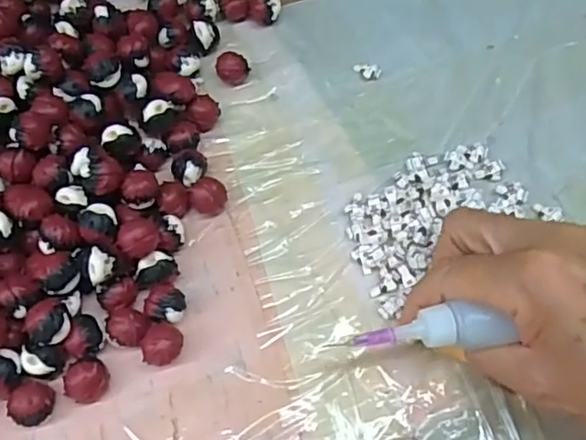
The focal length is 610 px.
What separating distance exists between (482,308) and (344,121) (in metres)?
0.155

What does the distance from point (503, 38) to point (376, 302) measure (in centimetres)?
20.1

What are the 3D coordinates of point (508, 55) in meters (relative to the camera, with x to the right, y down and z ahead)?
(0.134, -0.103, 0.382)

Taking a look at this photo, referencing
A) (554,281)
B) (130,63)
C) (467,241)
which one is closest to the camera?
(554,281)

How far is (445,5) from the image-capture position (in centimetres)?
40.2

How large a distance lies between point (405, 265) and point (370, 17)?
0.600 ft

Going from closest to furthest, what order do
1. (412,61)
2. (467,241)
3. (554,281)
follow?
1. (554,281)
2. (467,241)
3. (412,61)

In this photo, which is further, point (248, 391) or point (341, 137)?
point (341, 137)

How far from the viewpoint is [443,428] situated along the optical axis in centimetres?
27.9

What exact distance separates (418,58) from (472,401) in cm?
20.9

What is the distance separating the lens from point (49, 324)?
268 millimetres

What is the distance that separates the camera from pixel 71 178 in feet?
1.018

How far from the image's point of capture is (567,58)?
381 millimetres

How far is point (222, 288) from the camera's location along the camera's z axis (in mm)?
310

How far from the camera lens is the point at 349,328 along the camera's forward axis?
298mm

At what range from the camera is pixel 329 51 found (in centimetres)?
38.6

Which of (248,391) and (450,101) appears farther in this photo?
(450,101)

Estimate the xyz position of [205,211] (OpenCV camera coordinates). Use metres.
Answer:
(-0.047, -0.004, 0.324)

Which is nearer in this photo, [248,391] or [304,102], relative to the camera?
[248,391]

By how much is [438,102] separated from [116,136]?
0.616ft

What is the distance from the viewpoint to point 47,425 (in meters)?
0.279

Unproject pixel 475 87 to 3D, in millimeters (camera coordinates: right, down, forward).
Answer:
(110, -80, 370)

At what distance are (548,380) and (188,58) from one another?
0.847ft
